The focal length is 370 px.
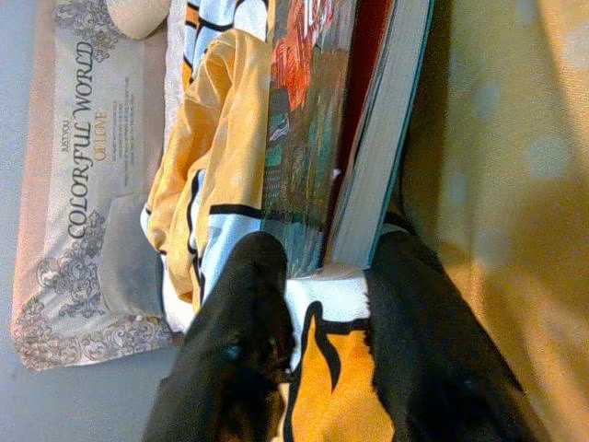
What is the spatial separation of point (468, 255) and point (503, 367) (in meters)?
0.048

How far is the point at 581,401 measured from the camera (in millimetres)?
86

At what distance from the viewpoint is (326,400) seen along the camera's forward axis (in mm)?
158

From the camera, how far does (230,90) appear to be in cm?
29.6

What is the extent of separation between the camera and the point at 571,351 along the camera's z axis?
87 mm

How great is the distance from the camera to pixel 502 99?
102 mm

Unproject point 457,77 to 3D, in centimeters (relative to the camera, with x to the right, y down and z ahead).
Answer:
(5.1, -4.3, 11.4)

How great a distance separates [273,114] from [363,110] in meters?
0.136

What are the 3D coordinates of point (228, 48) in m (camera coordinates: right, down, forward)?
(-0.051, -0.136, 0.300)

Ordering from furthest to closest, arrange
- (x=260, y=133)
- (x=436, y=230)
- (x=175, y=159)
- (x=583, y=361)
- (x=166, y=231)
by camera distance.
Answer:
(x=166, y=231) > (x=175, y=159) > (x=260, y=133) > (x=436, y=230) > (x=583, y=361)

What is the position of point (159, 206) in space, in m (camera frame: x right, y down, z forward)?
(-0.162, -0.013, 0.456)

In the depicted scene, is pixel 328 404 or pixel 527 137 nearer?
pixel 527 137

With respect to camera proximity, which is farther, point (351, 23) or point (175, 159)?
point (175, 159)

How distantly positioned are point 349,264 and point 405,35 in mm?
58

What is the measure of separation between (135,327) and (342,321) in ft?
3.475

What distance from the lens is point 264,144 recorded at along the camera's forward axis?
255 millimetres

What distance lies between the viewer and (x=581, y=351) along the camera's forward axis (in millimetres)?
86

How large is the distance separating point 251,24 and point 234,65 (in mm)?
86

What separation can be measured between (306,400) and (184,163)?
11.54 inches

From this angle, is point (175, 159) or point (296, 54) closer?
point (296, 54)

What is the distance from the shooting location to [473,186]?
0.359 feet

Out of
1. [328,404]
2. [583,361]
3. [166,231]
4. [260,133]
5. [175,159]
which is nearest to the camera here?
[583,361]

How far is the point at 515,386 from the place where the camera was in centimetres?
6.6
